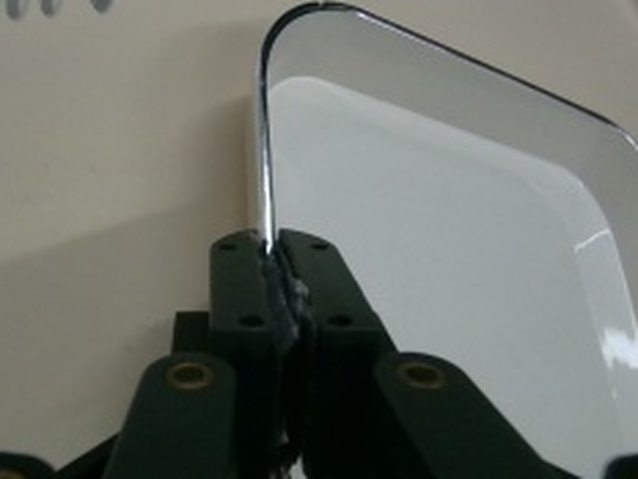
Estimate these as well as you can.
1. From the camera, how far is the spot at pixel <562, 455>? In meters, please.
It's about 0.157 m away.
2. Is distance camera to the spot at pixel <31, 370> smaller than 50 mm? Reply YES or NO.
NO.
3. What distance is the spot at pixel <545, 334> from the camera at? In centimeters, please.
The depth is 17.7 cm.
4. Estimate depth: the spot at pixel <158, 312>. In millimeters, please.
The camera is 118 mm from the spot at pixel <158, 312>.
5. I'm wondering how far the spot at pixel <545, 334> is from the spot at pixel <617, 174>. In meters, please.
That's roughly 0.066 m.
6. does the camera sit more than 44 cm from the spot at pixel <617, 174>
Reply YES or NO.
NO.
